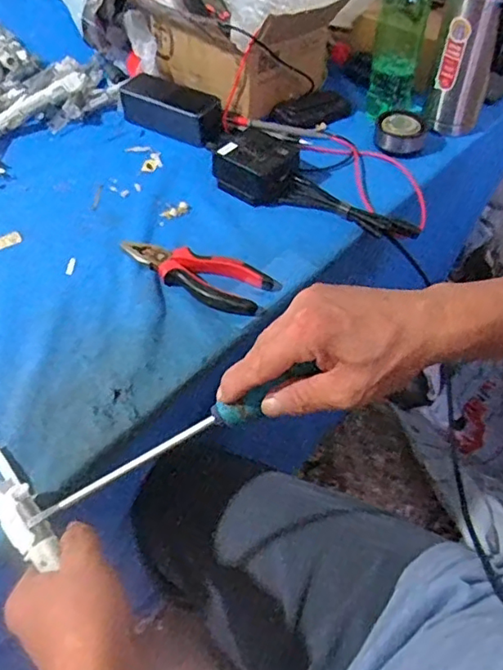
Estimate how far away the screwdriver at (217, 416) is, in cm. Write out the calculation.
Edges: (40, 511), (320, 372)
Real size across the view ≈ 20.5 cm
Apparent size = √((320 - 40)² + (511 - 372)²) = 313 px
Focal length ≈ 570 px
Distance = focal length × real size / apparent size = 570 × 20.5 / 313 = 37.3 cm
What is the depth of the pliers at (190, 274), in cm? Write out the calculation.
Edges: (123, 242), (270, 291)
Real size across the view ≈ 15.2 cm
Apparent size = √((270 - 123)² + (291 - 242)²) = 155 px
Distance = focal length × real size / apparent size = 570 × 15.2 / 155 = 55.9 cm
